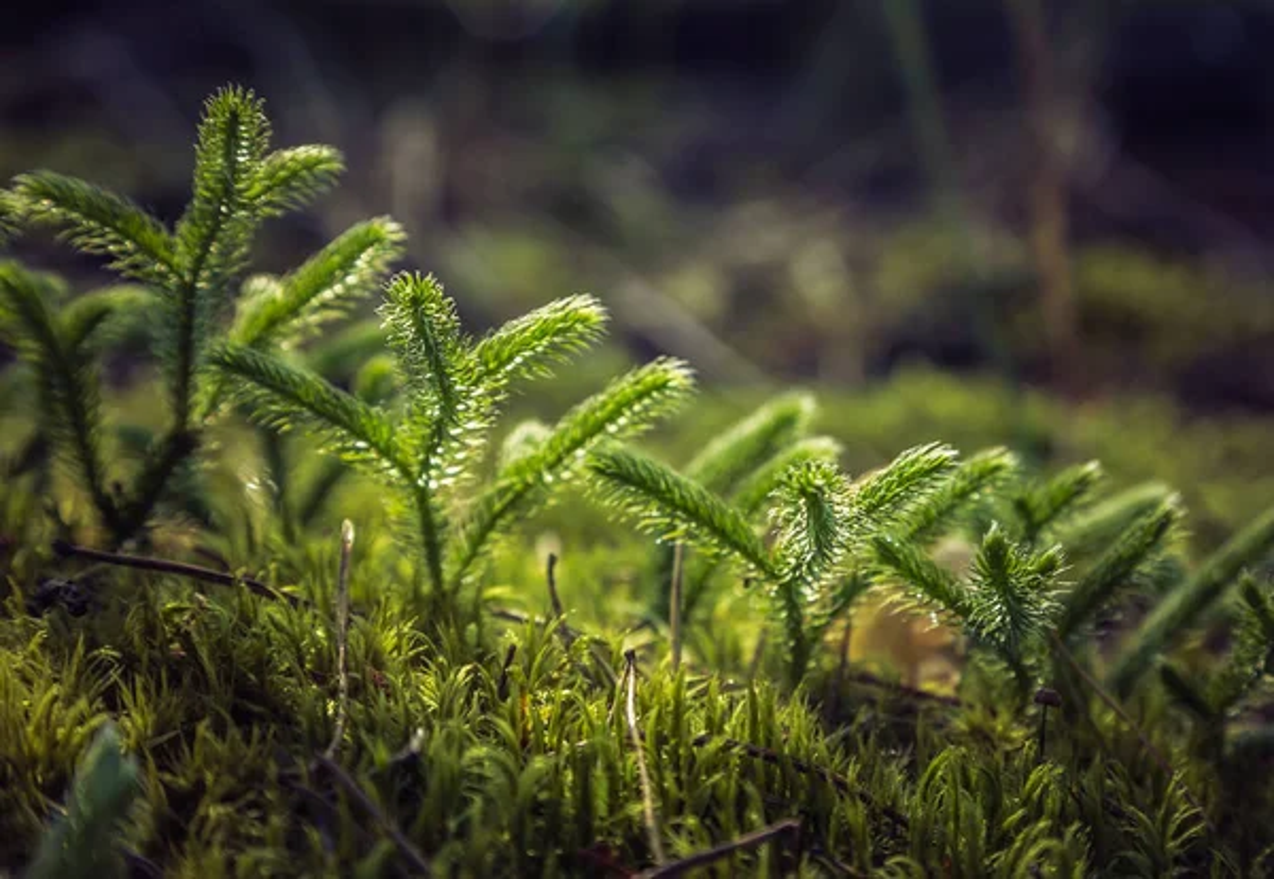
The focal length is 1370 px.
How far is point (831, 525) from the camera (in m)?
0.255
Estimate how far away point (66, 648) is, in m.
0.257
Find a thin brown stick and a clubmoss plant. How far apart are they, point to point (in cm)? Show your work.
Thin brown stick: pixel (173, 570), depth ≈ 27.6 cm
Clubmoss plant: pixel (455, 417), depth ≈ 26.8 cm
Offset in the image plane ≈ 6.6 cm
Depth offset = 27.6 - 26.8 = 0.8 cm
Distance = sqrt(offset in the image plane^2 + depth offset^2) = sqrt(6.6^2 + 0.8^2) = 6.6 cm
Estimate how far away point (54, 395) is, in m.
0.304
